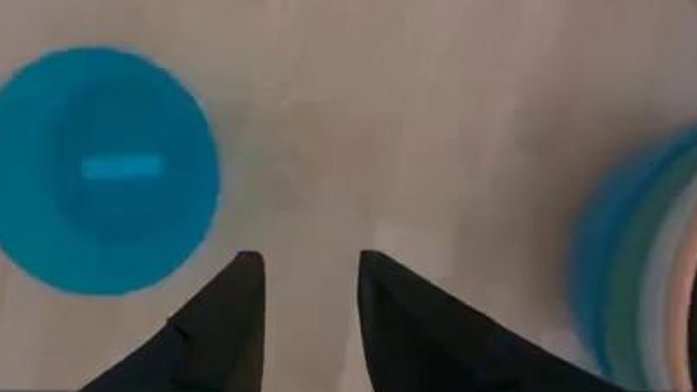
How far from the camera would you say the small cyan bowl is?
0.309 meters

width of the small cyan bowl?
0.120 meters

